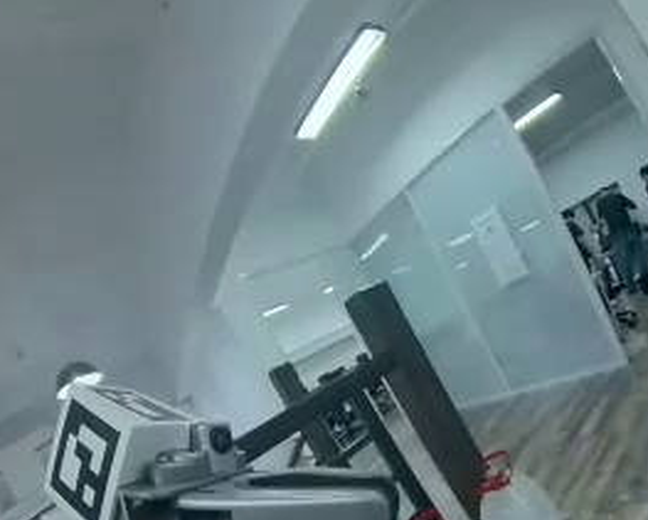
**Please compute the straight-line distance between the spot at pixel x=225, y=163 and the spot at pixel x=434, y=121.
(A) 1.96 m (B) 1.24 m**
(A) 1.96 m

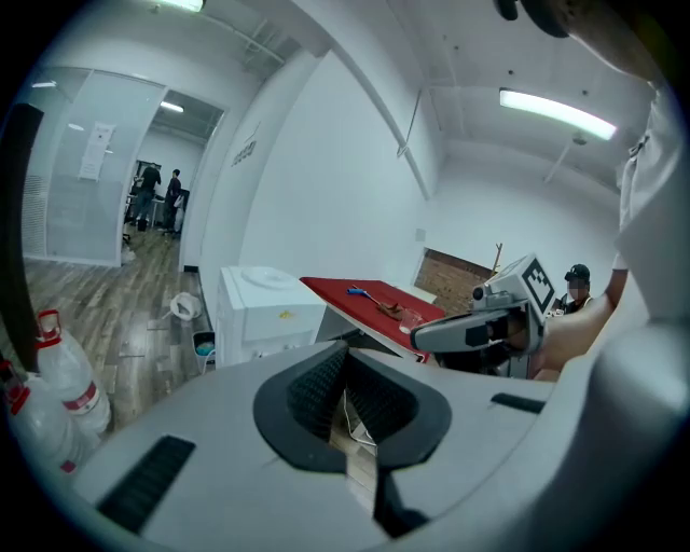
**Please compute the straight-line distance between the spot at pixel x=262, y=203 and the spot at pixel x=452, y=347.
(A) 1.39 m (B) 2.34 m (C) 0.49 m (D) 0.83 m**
(D) 0.83 m

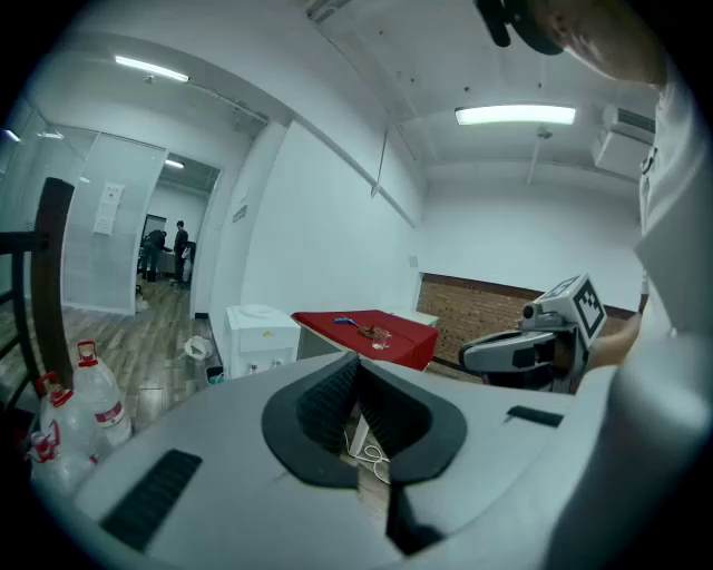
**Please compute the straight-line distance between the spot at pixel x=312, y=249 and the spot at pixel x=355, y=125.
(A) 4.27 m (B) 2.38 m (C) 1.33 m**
(C) 1.33 m

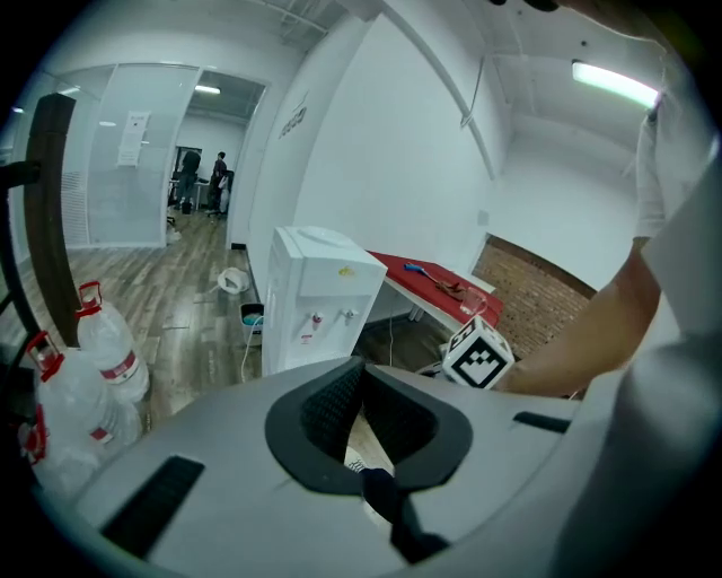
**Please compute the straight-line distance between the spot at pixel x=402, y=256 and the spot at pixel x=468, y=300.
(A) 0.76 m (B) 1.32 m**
(A) 0.76 m

